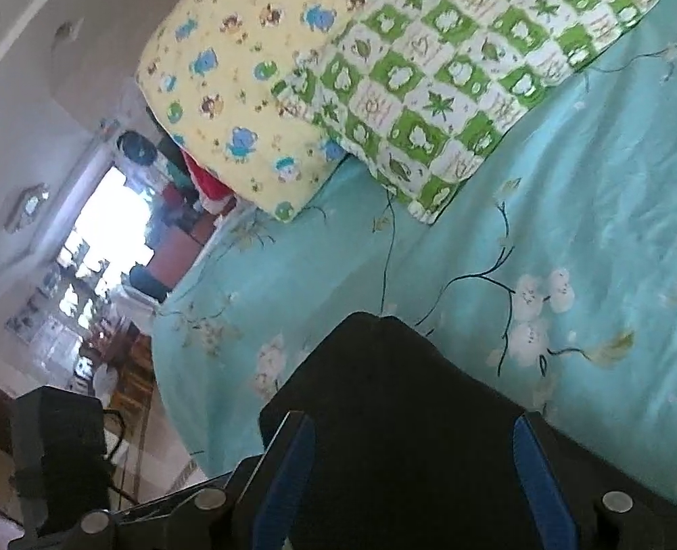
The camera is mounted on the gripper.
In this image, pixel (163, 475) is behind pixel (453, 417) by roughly 104 inches.
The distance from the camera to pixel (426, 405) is 7 inches.
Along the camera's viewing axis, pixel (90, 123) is 93 inches out.
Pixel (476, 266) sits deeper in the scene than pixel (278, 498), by 7 inches.
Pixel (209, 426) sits 15 inches from the camera.
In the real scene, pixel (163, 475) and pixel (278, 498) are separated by 135 inches, point to point.
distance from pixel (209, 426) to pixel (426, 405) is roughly 11 inches
